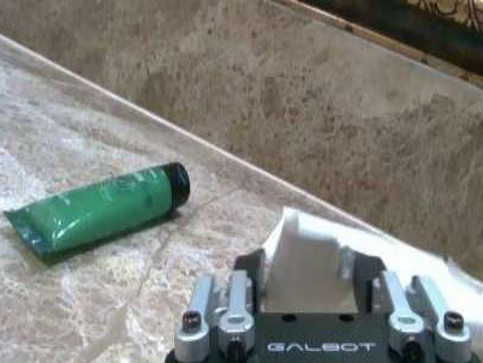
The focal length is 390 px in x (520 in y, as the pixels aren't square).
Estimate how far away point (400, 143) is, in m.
0.350
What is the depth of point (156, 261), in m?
0.237
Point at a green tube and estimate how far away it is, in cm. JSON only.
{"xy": [94, 208], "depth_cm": 22.3}
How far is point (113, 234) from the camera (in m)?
0.244
